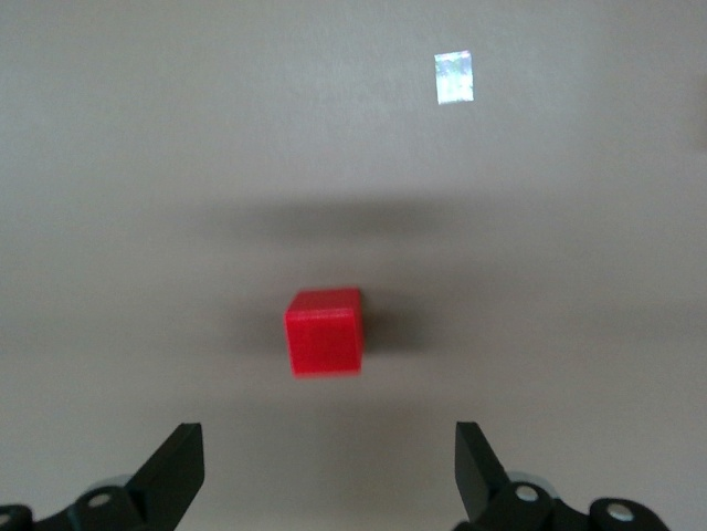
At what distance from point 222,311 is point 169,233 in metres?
0.072

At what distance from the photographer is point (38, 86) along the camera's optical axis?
11.92 inches

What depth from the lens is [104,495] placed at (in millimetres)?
105

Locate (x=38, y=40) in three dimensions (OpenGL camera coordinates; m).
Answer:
(-0.221, 0.159, -0.295)

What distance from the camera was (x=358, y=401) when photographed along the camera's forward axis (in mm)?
354

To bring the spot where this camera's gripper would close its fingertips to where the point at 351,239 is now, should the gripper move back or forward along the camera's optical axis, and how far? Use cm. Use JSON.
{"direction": "forward", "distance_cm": 15.5}

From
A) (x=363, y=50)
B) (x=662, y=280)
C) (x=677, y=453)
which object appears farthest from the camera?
(x=677, y=453)

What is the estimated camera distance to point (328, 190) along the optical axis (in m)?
0.311

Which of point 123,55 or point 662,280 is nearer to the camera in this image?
point 123,55

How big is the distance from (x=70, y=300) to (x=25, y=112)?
144 mm

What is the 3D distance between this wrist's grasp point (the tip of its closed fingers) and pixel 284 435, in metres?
0.223

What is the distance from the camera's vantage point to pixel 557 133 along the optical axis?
0.961 feet

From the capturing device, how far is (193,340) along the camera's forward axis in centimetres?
34.8

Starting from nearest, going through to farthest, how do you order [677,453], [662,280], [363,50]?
[363,50] < [662,280] < [677,453]

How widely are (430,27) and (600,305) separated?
0.235 m

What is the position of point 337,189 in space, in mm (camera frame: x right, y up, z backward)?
(-14, 58, -311)

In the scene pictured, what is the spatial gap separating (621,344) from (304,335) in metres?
0.244

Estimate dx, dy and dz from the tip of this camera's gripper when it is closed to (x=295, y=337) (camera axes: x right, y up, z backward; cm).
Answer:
(-3.1, 1.7, -12.1)

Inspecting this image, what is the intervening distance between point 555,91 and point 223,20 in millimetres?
228

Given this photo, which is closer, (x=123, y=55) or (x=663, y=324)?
(x=123, y=55)

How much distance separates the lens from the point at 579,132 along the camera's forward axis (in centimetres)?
29.2

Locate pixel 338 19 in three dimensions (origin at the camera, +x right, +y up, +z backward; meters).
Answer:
(-0.012, 0.166, -0.282)

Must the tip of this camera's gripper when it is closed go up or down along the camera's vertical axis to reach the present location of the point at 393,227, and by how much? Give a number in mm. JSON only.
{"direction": "up", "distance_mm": 94}

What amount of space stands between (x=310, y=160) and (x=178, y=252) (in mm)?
125

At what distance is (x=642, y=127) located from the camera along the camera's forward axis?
0.289 m

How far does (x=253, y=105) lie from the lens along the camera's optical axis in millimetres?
299

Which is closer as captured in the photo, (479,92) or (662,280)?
(479,92)
